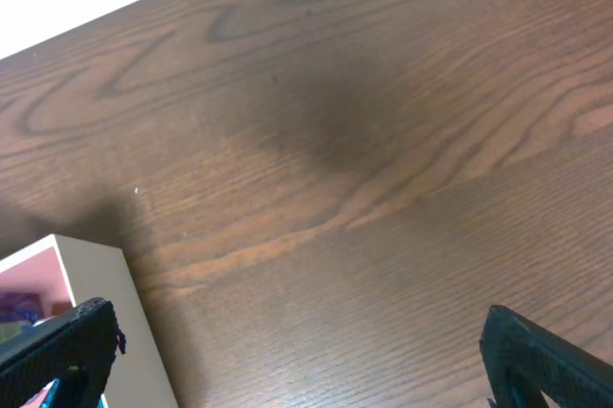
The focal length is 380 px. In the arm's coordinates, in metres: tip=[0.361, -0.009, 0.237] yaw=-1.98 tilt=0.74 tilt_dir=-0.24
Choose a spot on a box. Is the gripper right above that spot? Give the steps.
Box: at (69, 269)
Spot straight below the gripper: (338, 319)
Offset right in the picture: about -0.194 m
Offset up in the picture: about 0.035 m
Picture right, in the arm's axes = (cos(yaw), sin(yaw)) = (cos(-1.98), sin(-1.98)) = (-0.398, -0.917)
Picture up, in the arm's axes = (-sin(yaw), cos(yaw)) = (0.917, -0.398)
Move = offset right * picture right + offset up * picture up = -0.194 * (-0.398, -0.917) + 0.035 * (0.917, -0.398) = (0.109, 0.164) m
Target = tip + move = (0.361, -0.009) + (0.109, 0.164) = (0.470, 0.155) m
Length of the move = sqrt(0.109^2 + 0.164^2) = 0.197 m
Lined up (within 0.02 m)? 0.197 >= 0.02, so no
